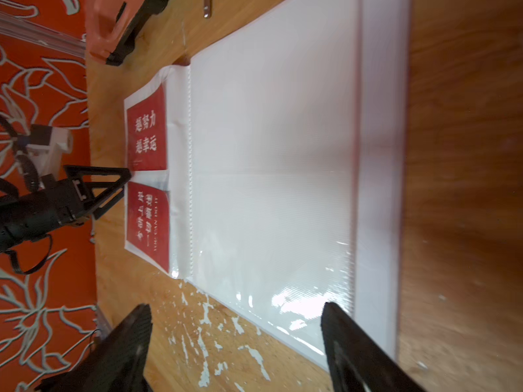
<question>In gripper-forward terms, how far away is the red card at (146, 123) from the tips in cm? Leave out the unit.</question>
<answer>29.4</answer>
<question>am i left of the red card at (146, 123)</question>
<answer>Nope.</answer>
<question>In the robot's wrist image, does the tool tip move up or down to aim at the red card at (146, 123)?</question>
<answer>up</answer>
